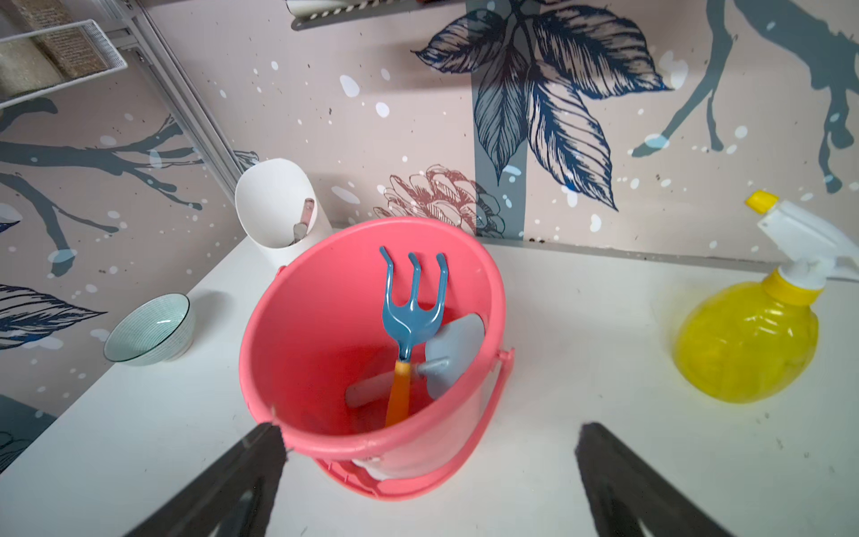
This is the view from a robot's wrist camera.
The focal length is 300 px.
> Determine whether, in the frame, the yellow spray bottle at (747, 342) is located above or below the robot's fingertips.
above
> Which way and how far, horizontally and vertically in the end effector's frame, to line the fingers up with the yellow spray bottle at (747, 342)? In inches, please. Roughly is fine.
right 11 in, down 4 in
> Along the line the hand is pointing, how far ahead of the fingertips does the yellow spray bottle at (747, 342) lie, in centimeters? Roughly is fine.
around 15 cm
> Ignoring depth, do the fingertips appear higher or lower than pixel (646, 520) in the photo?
higher
